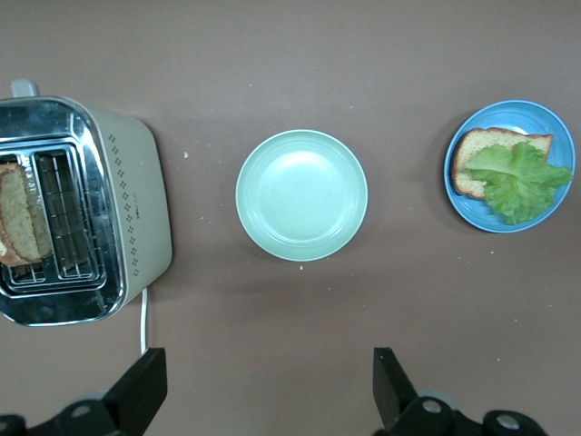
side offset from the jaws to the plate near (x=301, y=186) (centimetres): right 2.3
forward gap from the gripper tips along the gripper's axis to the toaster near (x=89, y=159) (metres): 0.210
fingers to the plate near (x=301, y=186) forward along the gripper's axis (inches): 15.3
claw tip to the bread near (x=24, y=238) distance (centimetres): 33.2
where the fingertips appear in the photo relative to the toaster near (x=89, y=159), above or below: below
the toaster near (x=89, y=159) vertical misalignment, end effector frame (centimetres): up 10.9
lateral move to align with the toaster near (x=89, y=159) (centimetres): left 20.3
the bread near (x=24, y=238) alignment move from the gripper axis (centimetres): left 26.6, up 2.8
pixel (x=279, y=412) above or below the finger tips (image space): below
